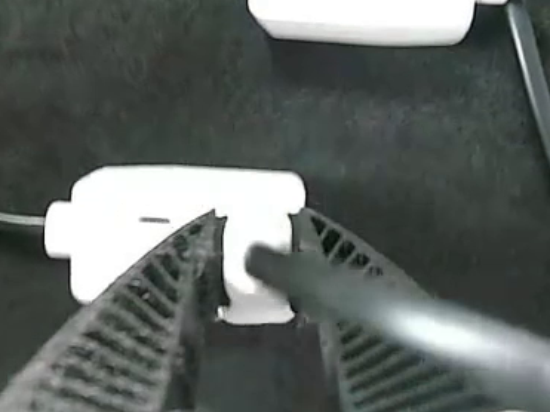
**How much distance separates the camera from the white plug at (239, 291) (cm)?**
12.6

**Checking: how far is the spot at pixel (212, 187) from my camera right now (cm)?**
14.2

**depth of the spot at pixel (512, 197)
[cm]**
15.6

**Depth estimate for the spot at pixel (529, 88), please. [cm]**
15.4

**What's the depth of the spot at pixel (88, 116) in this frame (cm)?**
16.7

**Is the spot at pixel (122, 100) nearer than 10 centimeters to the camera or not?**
No.

